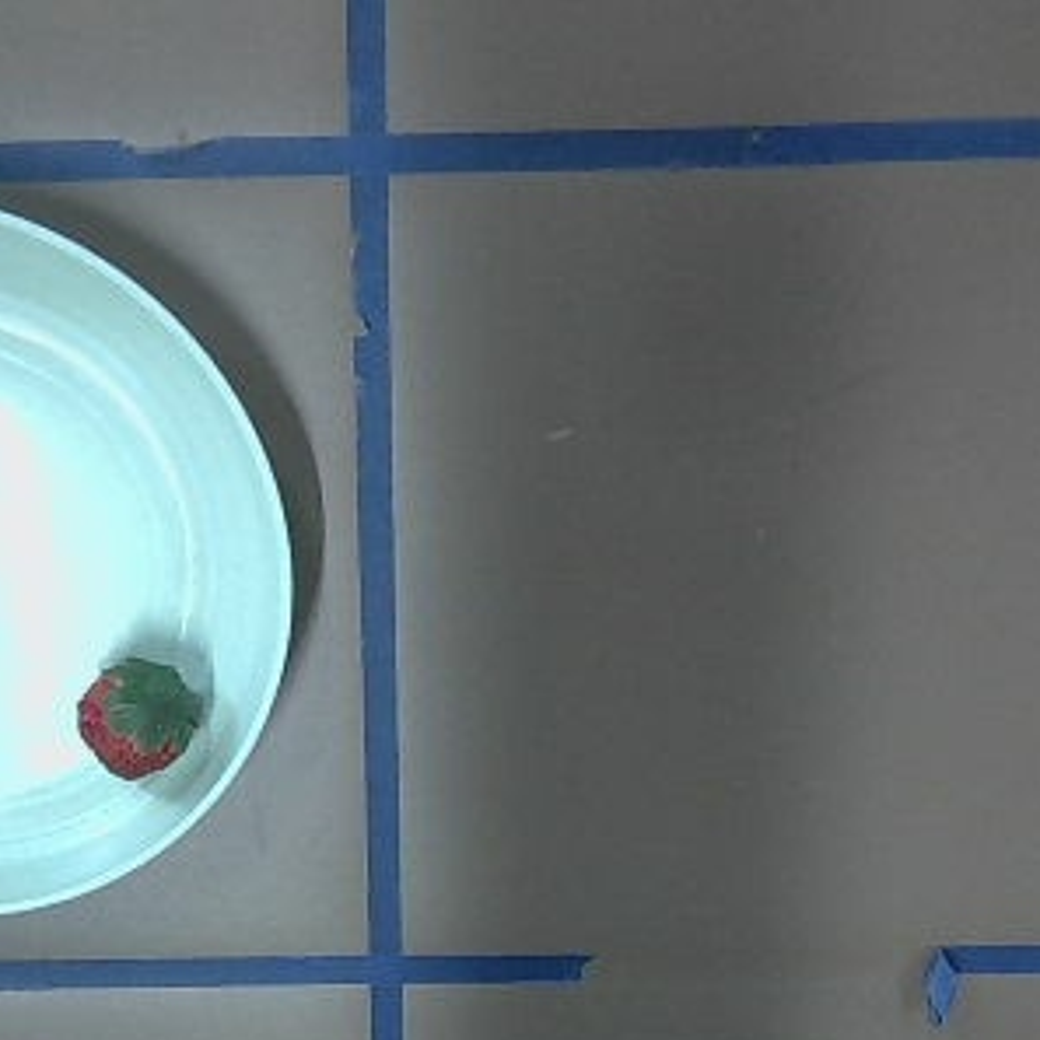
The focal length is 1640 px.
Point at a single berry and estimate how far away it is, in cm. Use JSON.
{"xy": [134, 719], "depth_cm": 43.9}
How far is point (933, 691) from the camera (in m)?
0.472
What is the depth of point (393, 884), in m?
0.494
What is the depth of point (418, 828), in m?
0.488
